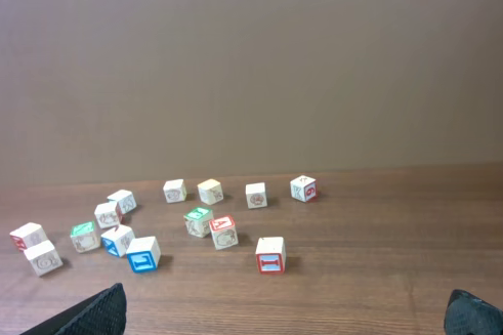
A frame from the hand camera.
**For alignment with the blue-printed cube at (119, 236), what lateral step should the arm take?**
Left: 223mm.

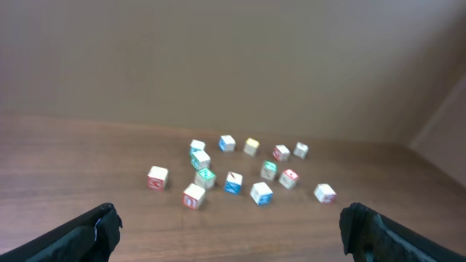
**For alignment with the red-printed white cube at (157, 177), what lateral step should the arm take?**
Left: 143mm.

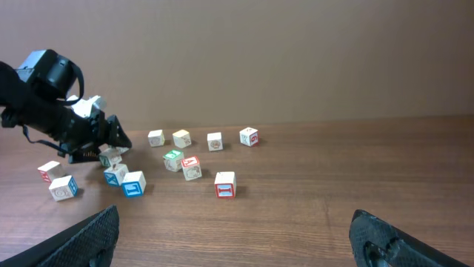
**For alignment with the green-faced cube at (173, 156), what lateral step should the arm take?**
Left: 119mm.

